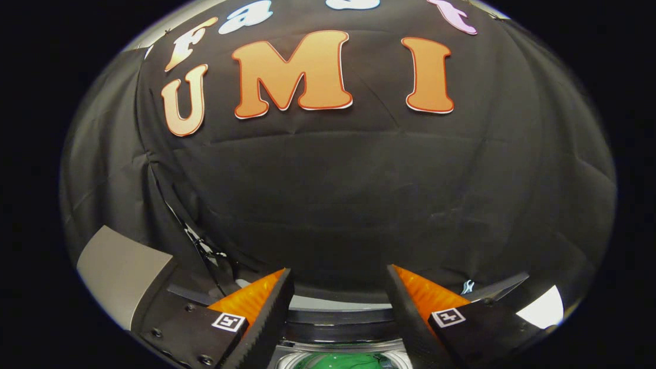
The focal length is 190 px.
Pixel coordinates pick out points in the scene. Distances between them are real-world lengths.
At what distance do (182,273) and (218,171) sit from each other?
2.609 ft

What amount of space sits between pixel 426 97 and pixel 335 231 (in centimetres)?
65.2

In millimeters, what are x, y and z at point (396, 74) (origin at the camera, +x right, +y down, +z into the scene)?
(195, -381, 461)

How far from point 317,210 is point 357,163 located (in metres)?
0.26

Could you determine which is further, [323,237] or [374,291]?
[374,291]

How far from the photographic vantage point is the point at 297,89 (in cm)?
52.9

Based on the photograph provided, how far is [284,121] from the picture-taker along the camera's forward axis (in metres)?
0.59

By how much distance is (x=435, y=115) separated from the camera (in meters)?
0.50

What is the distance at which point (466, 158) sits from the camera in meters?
0.53

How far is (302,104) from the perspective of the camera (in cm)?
55.0

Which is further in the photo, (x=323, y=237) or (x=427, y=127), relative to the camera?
(x=323, y=237)

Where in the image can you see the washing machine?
(342, 348)

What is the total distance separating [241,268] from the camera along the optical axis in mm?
1203

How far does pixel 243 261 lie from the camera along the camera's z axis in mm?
1101

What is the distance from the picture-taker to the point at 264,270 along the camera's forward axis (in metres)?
1.08

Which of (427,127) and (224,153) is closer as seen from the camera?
(427,127)

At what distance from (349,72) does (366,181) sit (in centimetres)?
40.9

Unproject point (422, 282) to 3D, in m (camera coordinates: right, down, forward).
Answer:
(0.066, 0.078, 0.108)
